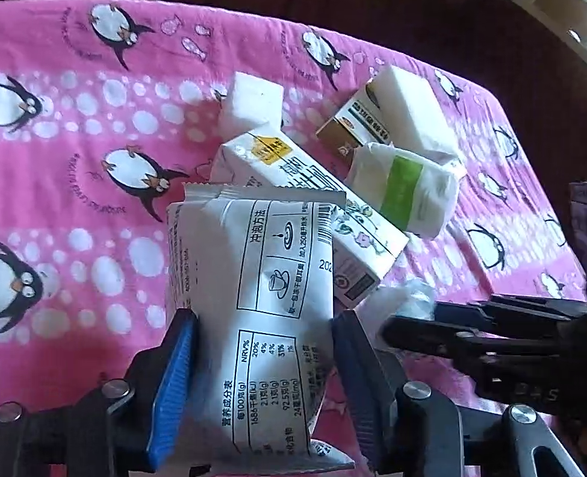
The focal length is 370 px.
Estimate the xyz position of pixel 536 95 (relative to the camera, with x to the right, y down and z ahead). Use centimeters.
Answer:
(95.9, -54.4, 114.0)

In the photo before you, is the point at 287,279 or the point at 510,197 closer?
the point at 287,279

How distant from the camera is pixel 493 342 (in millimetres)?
159

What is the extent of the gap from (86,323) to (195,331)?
8.4 centimetres

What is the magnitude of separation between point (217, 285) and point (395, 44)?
1.52 metres

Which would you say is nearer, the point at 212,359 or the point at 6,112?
the point at 212,359

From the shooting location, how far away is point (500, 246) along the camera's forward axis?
334 millimetres

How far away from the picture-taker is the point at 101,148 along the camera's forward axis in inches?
8.52

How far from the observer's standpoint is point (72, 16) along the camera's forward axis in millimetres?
218

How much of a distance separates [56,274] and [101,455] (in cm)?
14.0

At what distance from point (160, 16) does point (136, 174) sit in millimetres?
150

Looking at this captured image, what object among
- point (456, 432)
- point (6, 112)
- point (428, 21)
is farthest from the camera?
point (428, 21)

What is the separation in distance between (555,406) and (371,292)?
0.12 metres

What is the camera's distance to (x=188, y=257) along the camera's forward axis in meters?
0.13

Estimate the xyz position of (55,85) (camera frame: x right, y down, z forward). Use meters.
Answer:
(-0.178, -0.116, 0.221)

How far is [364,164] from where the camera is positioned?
0.26 metres

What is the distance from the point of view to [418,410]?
2.84 inches

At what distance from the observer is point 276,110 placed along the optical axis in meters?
0.26

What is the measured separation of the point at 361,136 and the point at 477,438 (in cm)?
25.2

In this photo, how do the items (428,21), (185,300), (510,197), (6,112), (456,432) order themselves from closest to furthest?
(456,432), (185,300), (6,112), (510,197), (428,21)

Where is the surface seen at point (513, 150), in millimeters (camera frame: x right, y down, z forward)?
(326, -126, 466)

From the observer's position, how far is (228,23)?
0.28 meters

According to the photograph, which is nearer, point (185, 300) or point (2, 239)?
point (185, 300)
